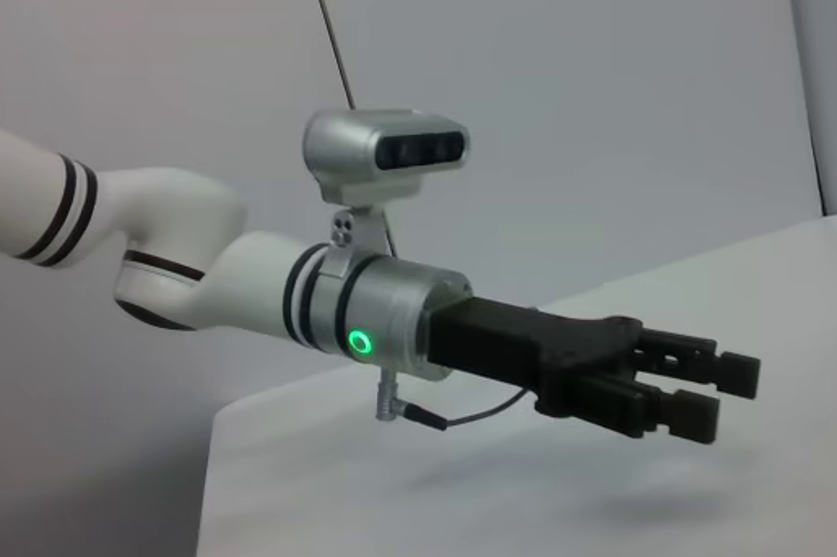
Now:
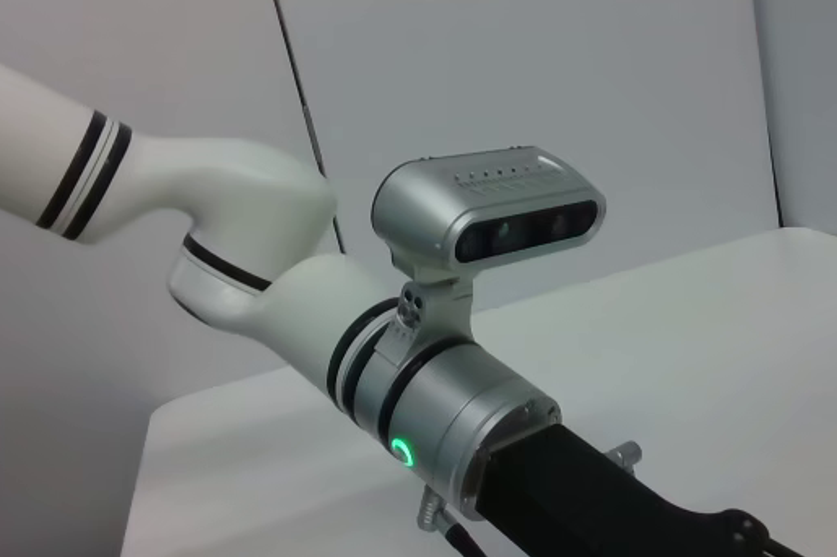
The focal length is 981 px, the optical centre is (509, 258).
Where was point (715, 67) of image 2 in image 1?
[753, 60]
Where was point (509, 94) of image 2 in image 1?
[550, 93]
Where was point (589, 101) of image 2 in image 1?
[628, 97]
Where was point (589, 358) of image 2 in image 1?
hidden
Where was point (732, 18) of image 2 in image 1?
[768, 11]
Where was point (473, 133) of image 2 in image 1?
[516, 132]
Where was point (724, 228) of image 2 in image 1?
[765, 219]
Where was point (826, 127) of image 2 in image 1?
out of view
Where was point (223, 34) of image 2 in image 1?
[273, 42]
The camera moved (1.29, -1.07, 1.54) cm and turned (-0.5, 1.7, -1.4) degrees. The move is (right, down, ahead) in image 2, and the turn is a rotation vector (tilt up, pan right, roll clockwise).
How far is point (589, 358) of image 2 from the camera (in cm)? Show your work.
In image 1: hidden, so can't triangulate
Depth ~ 70.9 cm
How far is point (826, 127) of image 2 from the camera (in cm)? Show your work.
In image 1: out of view, so can't triangulate
Depth ~ 82.7 cm
